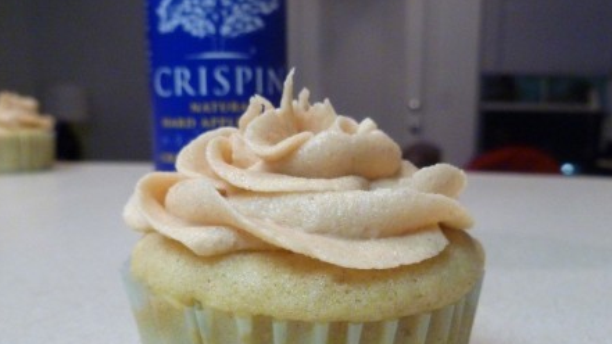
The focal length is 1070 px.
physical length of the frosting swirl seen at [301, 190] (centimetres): 7.1
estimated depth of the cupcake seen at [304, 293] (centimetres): 21.4
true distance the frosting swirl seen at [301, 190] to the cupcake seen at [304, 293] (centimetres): 2.4
